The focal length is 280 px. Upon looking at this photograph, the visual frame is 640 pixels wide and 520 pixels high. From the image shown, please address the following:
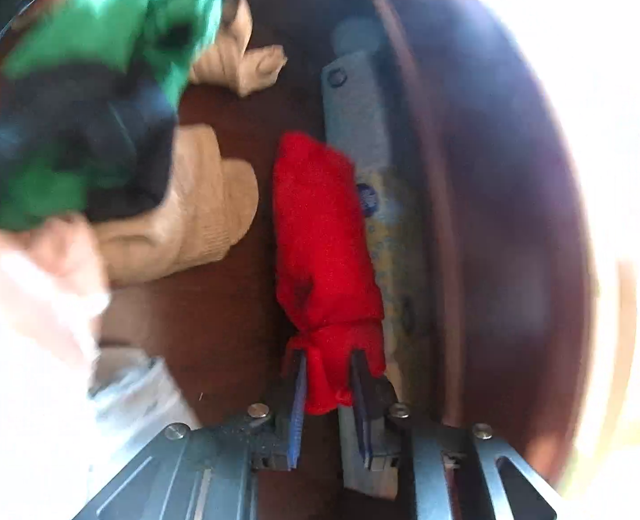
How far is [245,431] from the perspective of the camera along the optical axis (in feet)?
0.19

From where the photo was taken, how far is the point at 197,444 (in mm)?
50

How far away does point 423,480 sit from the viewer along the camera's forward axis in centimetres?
4.0

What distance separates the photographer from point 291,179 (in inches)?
4.47

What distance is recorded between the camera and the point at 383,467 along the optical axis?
53 mm

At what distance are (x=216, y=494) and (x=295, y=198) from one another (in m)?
0.10

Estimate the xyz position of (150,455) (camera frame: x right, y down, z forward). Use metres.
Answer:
(-0.040, 0.043, 0.042)

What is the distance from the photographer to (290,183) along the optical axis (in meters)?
0.11

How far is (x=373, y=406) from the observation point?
7.1 centimetres

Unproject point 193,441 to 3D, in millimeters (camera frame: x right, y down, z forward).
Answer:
(-32, 43, 51)

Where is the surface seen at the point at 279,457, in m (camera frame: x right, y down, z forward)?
(-0.010, 0.046, 0.052)

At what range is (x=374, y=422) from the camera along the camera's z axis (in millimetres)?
64

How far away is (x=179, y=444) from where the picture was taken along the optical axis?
4.8 cm
